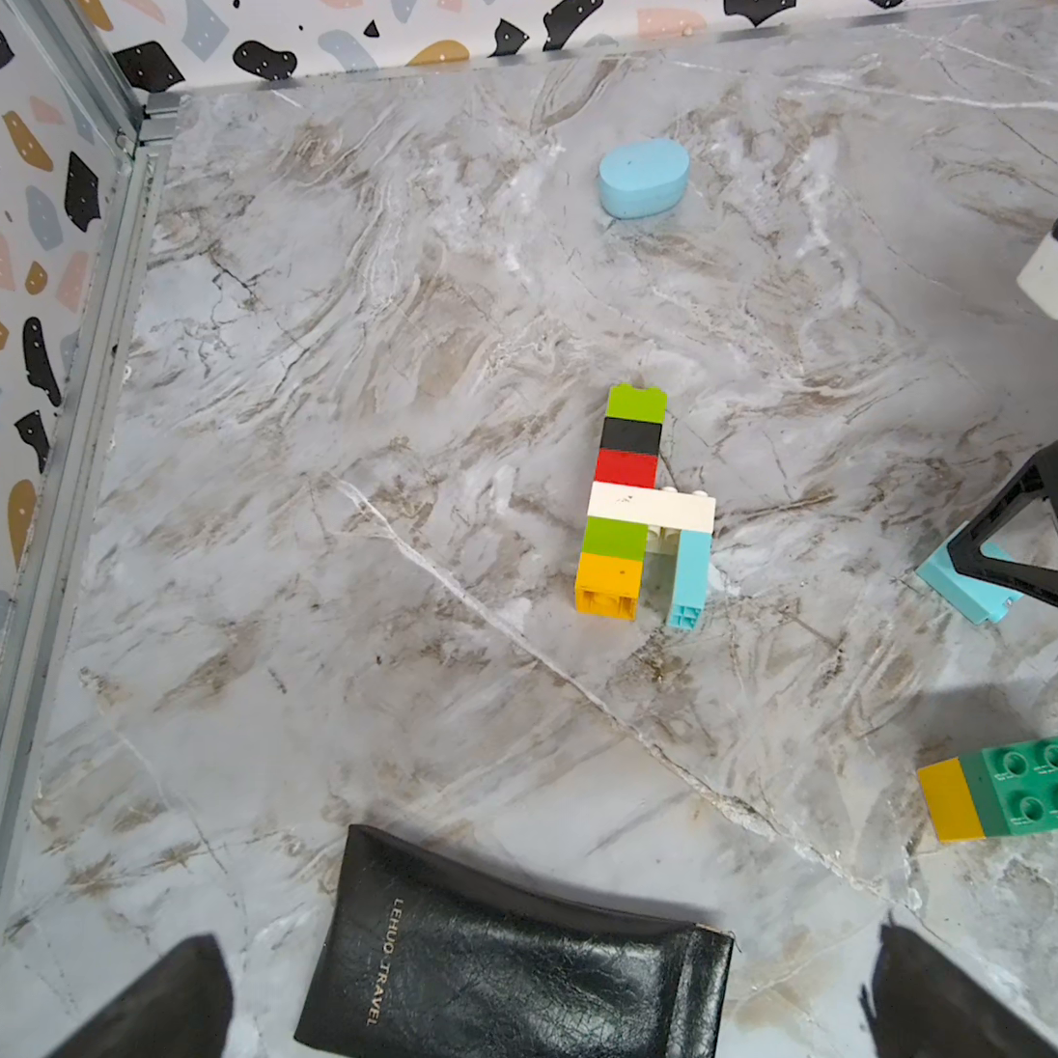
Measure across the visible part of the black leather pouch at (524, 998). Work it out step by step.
Actual size ≈ 17.3 cm
Endpoints: (326, 939), (713, 1055)
Size in the image = √((713 - 326)² + (1055 - 939)²) = 404 px
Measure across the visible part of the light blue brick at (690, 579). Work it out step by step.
Actual size ≈ 4.6 cm
Endpoints: (684, 628), (697, 532)
Size in the image = √((697 - 684)² + (628 - 532)²) = 97 px
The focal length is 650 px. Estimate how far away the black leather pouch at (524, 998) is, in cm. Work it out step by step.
Distance from the camera = focal length × actual size / size in the image = 650 × 17.3 / 404 = 27.8 cm
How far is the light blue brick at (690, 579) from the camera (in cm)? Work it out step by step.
Distance from the camera = focal length × actual size / size in the image = 650 × 4.6 / 97 = 30.8 cm
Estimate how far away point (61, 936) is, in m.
0.315
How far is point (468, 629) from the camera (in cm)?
35.3
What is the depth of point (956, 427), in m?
0.376
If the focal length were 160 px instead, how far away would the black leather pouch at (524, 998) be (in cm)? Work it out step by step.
Distance from the camera = focal length × actual size / size in the image = 160 × 17.3 / 404 = 6.9 cm
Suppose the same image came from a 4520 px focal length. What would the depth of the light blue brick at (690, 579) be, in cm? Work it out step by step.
Distance from the camera = focal length × actual size / size in the image = 4520 × 4.6 / 97 = 214.4 cm
